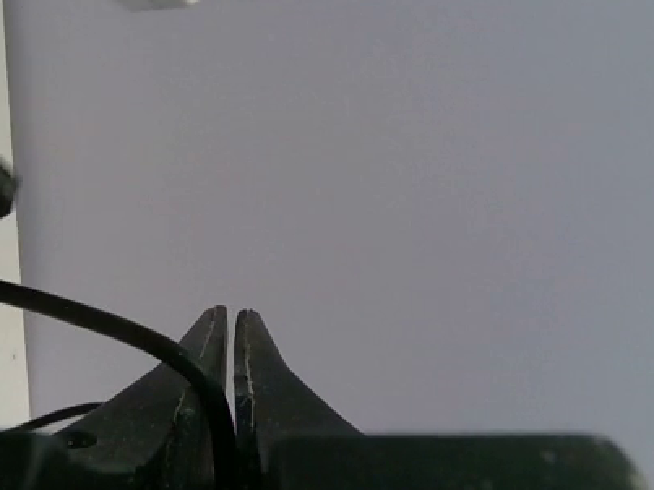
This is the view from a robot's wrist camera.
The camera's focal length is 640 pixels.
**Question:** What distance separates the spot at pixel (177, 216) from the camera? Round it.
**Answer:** 66 centimeters

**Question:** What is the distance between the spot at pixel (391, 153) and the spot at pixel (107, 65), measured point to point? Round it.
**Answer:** 31 centimeters

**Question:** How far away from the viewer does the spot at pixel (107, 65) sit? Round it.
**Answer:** 66 centimeters

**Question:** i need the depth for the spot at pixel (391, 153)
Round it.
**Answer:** 63 centimeters

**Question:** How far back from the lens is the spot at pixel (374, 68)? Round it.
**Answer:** 63 centimeters

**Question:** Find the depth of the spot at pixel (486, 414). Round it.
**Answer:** 64 centimeters

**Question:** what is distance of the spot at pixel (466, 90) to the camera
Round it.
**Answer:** 62 centimeters

